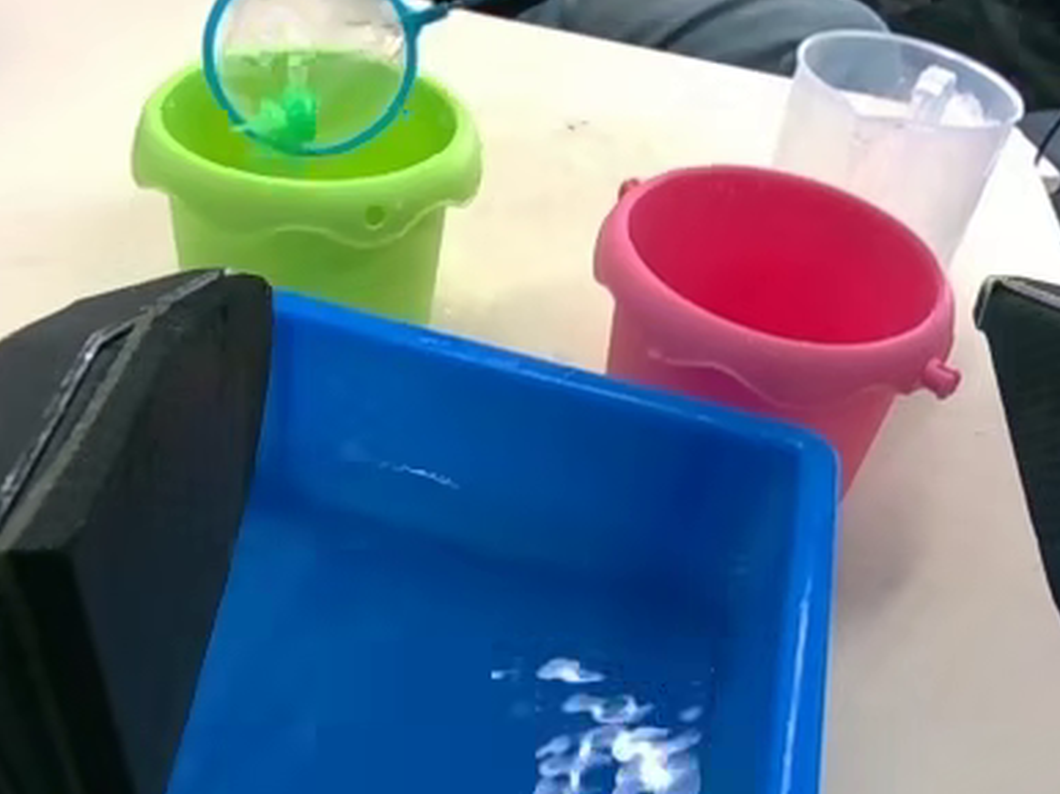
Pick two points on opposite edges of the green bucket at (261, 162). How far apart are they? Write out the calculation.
True size ≈ 10.3 cm
Endpoints: (139, 133), (446, 207)
Apparent size = √((446 - 139)² + (207 - 133)²) = 316 px
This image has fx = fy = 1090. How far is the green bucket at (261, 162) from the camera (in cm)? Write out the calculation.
Depth = focal length × true size / apparent size = 1090 × 10.3 / 316 = 35.5 cm
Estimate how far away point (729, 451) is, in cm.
30.4
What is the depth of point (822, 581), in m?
0.261
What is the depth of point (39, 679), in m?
0.062
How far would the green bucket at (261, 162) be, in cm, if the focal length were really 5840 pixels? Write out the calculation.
Depth = focal length × true size / apparent size = 5840 × 10.3 / 316 = 190.4 cm
